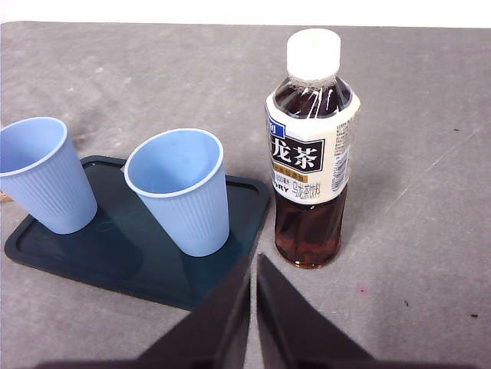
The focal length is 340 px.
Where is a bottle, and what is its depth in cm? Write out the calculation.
Pixel: (312, 109)
Opposite edges: (271, 148), (349, 148)
Span in pixels = 349 - 271 = 78 px
Real span ≈ 5.1 cm
Distance = focal length * real span / span in pixels = 340 * 5.1 / 78 = 22.2 cm
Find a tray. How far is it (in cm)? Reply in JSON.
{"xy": [123, 254], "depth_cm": 35.5}
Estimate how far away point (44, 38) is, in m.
0.741
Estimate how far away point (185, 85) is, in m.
0.562
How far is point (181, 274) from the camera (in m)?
0.333
